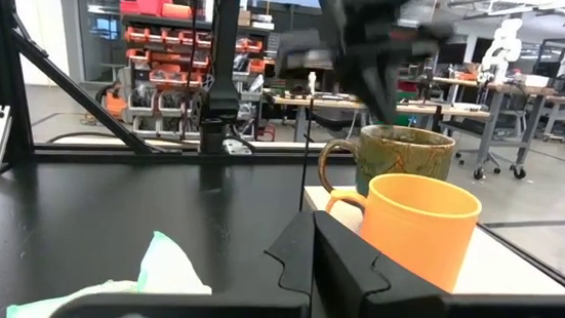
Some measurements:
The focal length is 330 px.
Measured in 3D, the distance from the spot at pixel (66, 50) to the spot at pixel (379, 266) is 535.0 centimeters.
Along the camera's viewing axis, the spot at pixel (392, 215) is 24.8 centimeters out.
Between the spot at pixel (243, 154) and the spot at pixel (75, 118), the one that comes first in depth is the spot at pixel (243, 154).
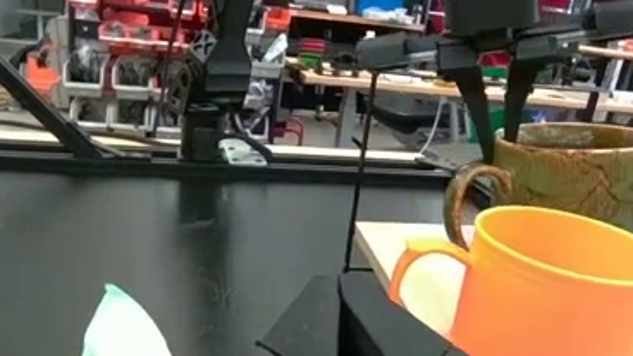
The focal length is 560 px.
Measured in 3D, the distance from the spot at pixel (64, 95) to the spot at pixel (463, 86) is 207.9 centimeters.
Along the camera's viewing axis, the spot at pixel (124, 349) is 30.1 centimeters out.
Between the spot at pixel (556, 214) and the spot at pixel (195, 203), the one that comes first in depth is the spot at pixel (556, 214).
